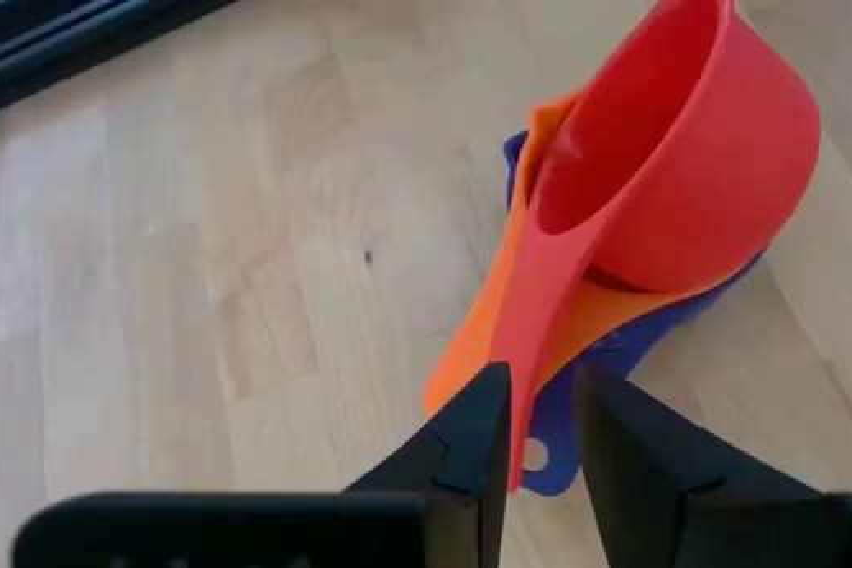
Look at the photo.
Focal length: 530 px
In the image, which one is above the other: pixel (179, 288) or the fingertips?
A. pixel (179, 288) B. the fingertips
A
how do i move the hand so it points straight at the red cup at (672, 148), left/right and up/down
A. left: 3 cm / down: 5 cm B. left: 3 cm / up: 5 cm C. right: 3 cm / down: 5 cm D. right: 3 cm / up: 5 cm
D
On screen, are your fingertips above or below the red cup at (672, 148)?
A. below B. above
A
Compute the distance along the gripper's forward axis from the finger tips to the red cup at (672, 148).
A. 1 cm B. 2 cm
B
